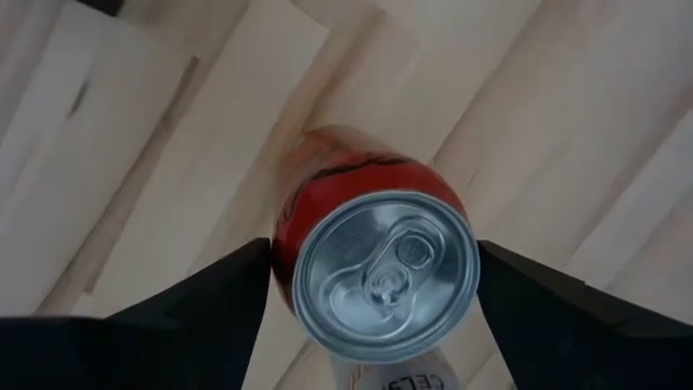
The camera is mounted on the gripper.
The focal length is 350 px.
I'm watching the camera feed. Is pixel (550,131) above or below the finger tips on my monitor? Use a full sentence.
Pixel (550,131) appears above the finger tips in the picture.
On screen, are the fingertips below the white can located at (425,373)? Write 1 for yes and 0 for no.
0.
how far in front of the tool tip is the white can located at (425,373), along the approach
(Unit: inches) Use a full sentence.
Looking down the gripper's axis, the fingertips are behind the white can located at (425,373) by 0.5 in.
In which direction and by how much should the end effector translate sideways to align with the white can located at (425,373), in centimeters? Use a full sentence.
The sideways correction needed to align the end effector with the white can located at (425,373) is 2.1 cm right.
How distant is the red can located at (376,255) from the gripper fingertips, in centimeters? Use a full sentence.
The Euclidean distance from the gripper fingertips to the red can located at (376,255) is 1.8 cm.
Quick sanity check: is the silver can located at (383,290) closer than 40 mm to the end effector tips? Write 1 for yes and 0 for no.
1
